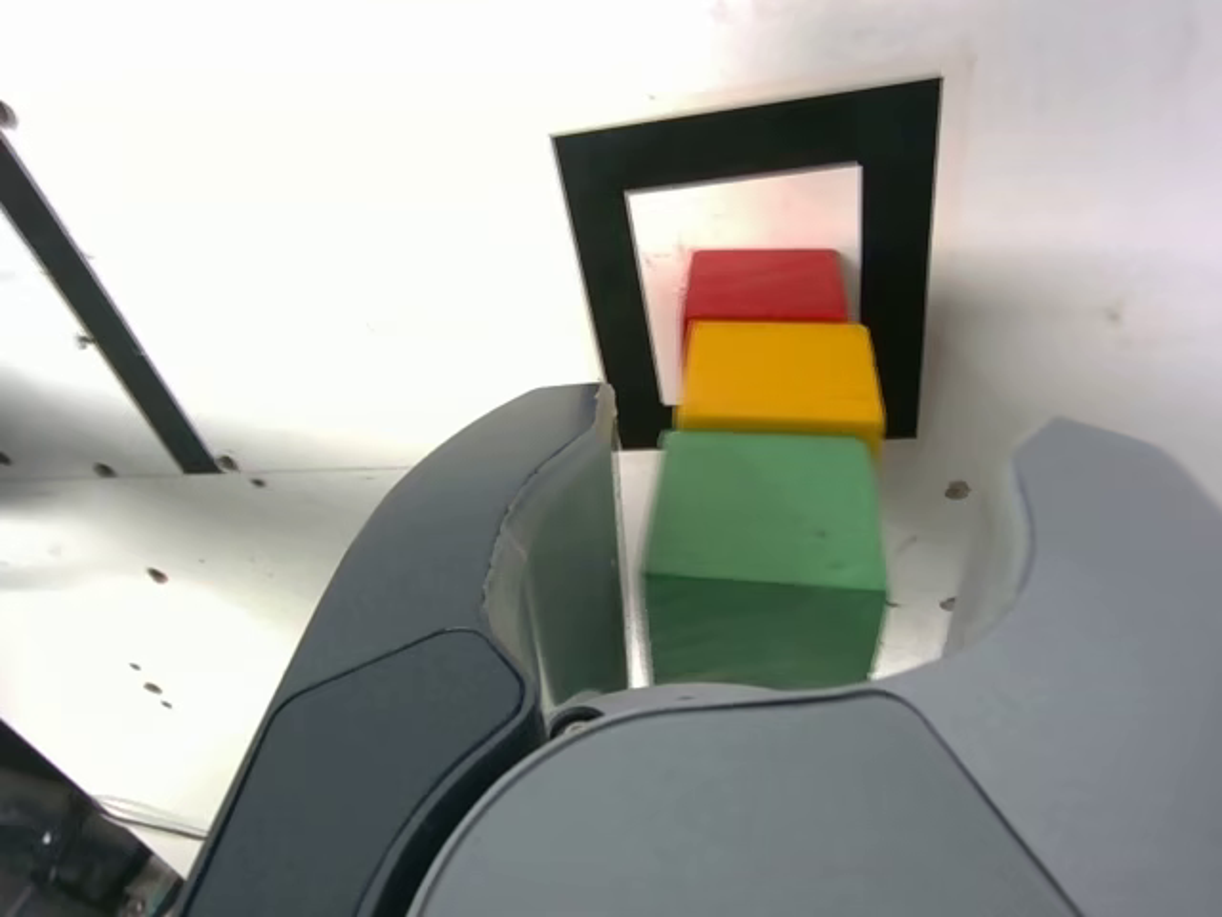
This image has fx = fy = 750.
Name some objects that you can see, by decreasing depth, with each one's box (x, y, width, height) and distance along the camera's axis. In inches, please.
- red block: [684, 250, 164, 92], 7.6 in
- yellow block: [678, 321, 206, 134], 6.1 in

